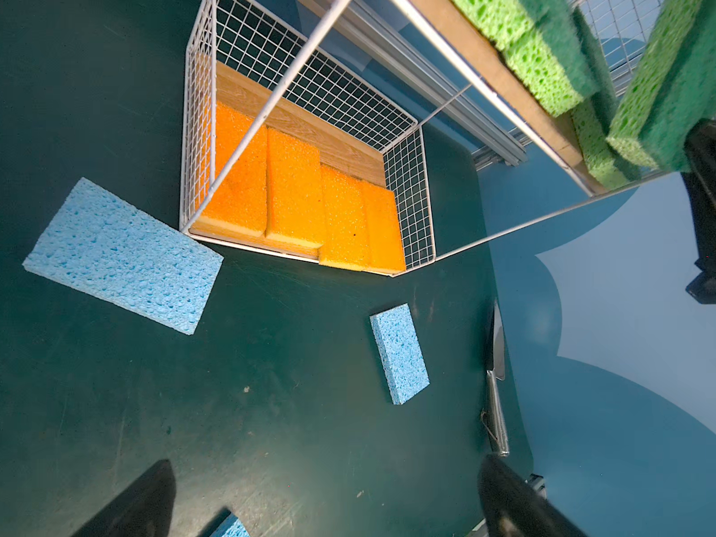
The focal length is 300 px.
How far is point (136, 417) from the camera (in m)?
0.234
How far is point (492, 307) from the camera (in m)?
0.652
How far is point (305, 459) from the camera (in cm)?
31.7
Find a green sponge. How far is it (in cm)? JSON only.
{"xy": [612, 171], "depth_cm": 21.2}
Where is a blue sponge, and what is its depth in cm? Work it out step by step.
Location: (107, 251)
Endpoints: (107, 301), (143, 212)
Size in pixels = sqrt((143 - 107)**2 + (301 - 212)**2) = 96 px
Real size ~ 7.2 cm
Depth = focal length * real size / size in pixels = 300 * 7.2 / 96 = 22.5 cm
